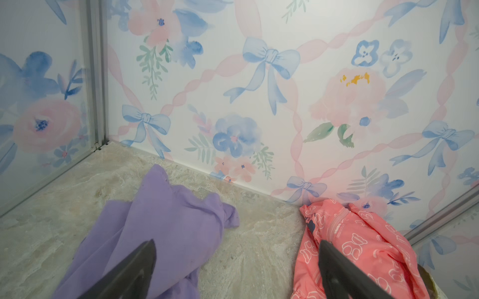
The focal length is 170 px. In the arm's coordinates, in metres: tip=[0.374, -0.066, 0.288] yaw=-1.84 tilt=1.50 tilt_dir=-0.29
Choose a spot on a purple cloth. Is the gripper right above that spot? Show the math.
Purple cloth: at (167, 216)
Where the gripper would land: below the image
Offset right in the image ≈ -0.063 m
Offset up in the image ≈ 0.195 m
Image right, in the arm's axes = (cos(yaw), sin(yaw)) = (cos(-1.84), sin(-1.84)) = (-0.266, -0.964)
Image up, in the arm's axes = (-sin(yaw), cos(yaw)) = (0.964, -0.266)
Move = offset right * image right + offset up * image up = -0.063 * (-0.266, -0.964) + 0.195 * (0.964, -0.266) = (0.205, 0.009) m
New position = tip + move = (0.374, -0.066) + (0.205, 0.009) = (0.579, -0.057) m
Length of the move = sqrt(0.205^2 + 0.009^2) = 0.205 m
Lined up (within 0.02 m)? 0.205 >= 0.02, so no
